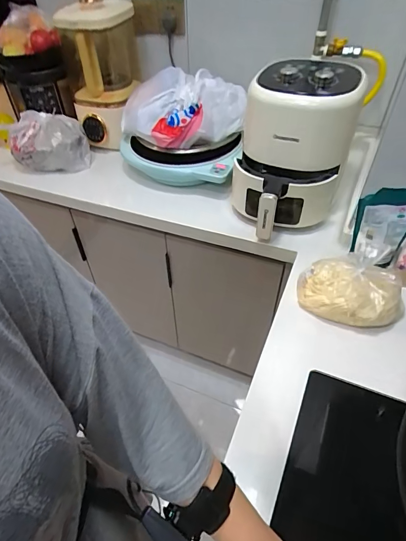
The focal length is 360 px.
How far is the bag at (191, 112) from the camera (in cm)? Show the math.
Opposite edges: (122, 111), (245, 111)
True size ≈ 31.4 cm
Apparent size = 245 - 122 = 123 px
Depth = focal length · true size / apparent size = 360 · 31.4 / 123 = 91.9 cm
